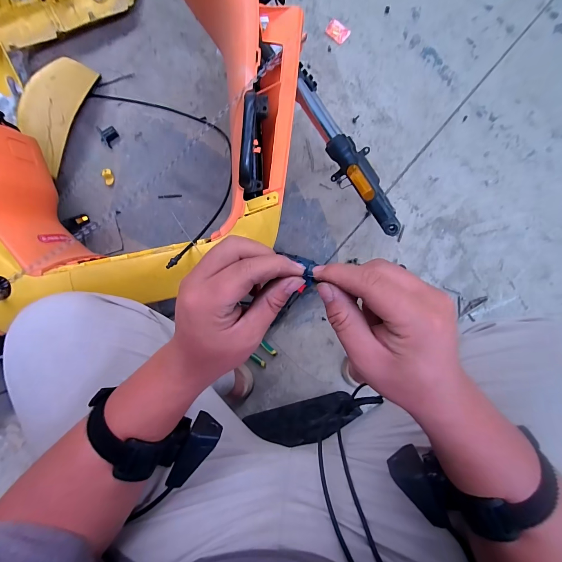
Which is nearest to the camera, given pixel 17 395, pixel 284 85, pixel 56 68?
pixel 17 395

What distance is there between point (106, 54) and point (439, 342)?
1153mm

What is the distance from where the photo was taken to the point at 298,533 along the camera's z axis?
0.30 meters

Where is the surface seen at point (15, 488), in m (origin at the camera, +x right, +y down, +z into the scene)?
(-0.228, 0.179, 0.247)

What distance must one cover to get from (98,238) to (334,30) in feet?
2.97

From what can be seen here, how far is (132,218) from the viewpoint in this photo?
82.6 cm

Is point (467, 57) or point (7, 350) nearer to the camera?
point (7, 350)

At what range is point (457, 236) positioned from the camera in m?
0.81

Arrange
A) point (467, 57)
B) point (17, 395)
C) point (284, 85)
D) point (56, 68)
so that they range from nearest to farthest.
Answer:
1. point (17, 395)
2. point (284, 85)
3. point (56, 68)
4. point (467, 57)

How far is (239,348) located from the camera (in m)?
0.23

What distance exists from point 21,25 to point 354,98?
97.3cm

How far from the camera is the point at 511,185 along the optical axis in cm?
82.5

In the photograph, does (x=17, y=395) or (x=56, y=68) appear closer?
(x=17, y=395)

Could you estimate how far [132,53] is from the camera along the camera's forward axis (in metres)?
0.85

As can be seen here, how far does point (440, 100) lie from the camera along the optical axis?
0.83 metres

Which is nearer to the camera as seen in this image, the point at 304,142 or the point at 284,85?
the point at 284,85

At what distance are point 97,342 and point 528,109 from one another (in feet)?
3.90

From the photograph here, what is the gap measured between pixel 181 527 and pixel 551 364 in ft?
1.41

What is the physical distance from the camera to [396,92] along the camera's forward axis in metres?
0.82

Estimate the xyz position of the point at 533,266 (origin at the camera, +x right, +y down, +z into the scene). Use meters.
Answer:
(0.739, -0.044, 0.838)

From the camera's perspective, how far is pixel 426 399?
0.20 meters

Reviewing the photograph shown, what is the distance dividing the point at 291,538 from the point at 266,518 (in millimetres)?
33

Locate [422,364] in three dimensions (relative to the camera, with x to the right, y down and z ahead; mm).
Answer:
(89, 53, 181)
